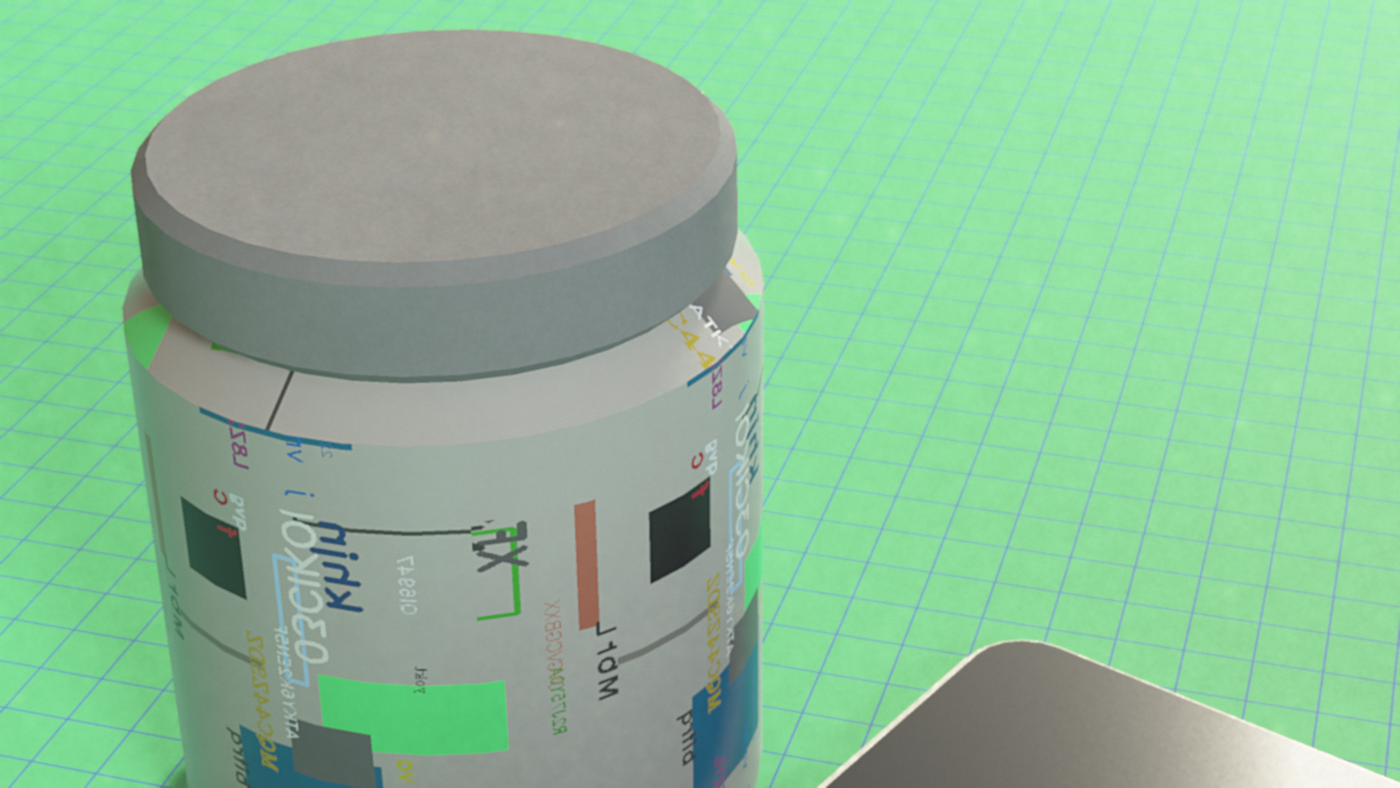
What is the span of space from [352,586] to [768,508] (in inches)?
5.24

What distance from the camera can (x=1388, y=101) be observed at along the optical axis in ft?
1.807

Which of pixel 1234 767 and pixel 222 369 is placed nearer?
pixel 222 369

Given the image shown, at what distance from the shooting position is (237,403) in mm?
281

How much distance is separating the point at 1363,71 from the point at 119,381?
0.289 meters

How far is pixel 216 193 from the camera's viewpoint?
0.285 meters

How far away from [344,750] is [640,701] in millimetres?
36

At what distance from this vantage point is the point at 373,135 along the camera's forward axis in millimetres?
299

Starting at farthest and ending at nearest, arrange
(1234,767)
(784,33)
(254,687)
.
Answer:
(784,33) → (1234,767) → (254,687)

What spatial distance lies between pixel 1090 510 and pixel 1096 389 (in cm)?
4.0

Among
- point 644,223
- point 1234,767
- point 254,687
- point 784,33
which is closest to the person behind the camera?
point 644,223

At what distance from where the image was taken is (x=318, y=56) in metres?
0.321

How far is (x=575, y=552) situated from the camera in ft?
0.940

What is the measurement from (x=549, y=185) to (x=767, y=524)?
0.129 metres

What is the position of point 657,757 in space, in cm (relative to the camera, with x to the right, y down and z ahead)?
(-0.5, 4.5, 30.8)

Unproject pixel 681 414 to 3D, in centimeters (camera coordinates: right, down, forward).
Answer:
(-0.2, 0.2, 28.8)

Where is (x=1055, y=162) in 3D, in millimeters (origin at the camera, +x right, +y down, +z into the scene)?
(75, -49, 525)

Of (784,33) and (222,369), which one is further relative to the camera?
(784,33)

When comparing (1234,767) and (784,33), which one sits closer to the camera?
(1234,767)

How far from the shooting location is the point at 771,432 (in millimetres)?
429

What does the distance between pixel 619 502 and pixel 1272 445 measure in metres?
0.173

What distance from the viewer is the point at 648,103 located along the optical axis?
12.06 inches

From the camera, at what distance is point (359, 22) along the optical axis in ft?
1.964
